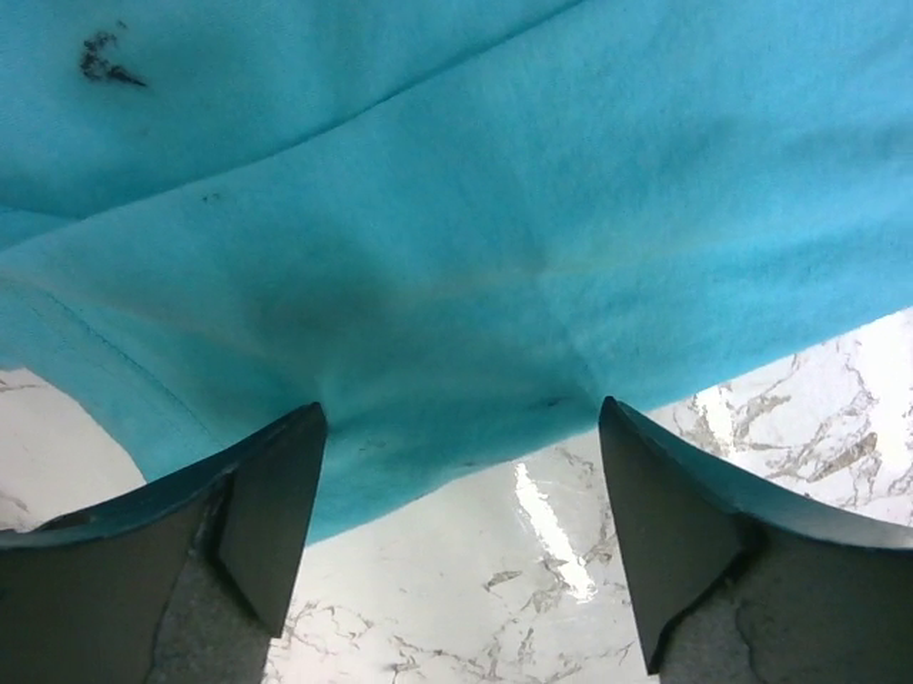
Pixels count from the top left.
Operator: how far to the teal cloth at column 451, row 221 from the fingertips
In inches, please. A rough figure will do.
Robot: 2
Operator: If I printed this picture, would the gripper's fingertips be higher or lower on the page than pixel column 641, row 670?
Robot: higher
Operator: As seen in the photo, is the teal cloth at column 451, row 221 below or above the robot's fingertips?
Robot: above
